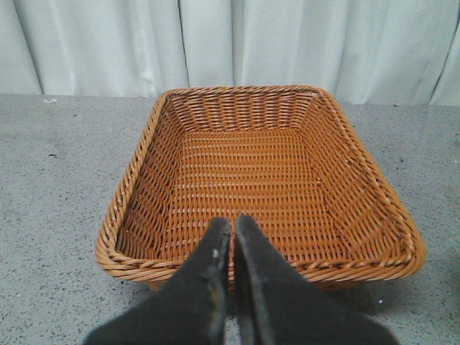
Input: Does the brown wicker basket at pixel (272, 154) lie left or right of the jaws? Reply in plain English.
Output: Right, as far as I can tell.
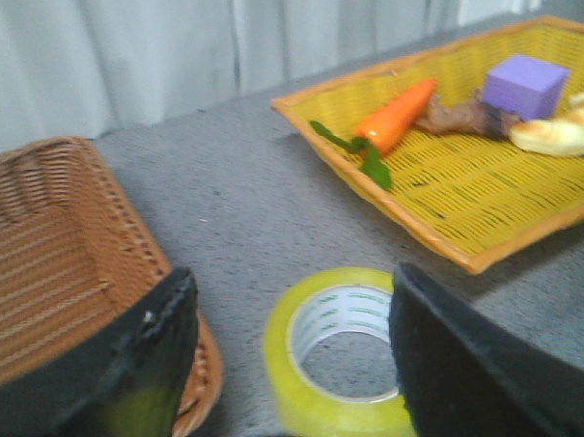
Input: Does the orange toy carrot lie left or right of the jaws? Reply in plain English.
Output: Right, as far as I can tell.
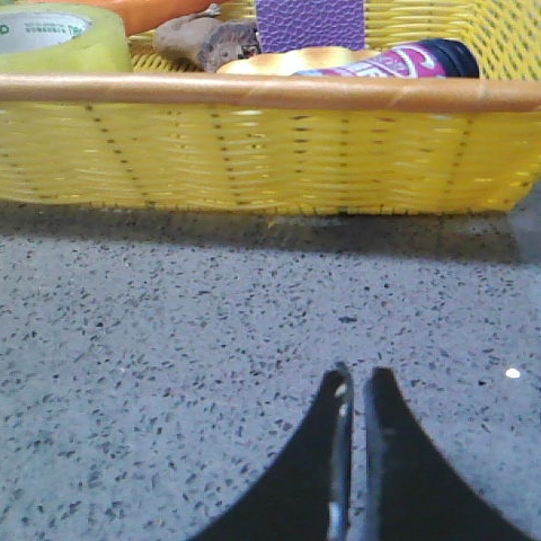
Input: Does the tape at pixel (46, 36) lie left or right of the jaws? Reply in plain English.
Output: Left, as far as I can tell.
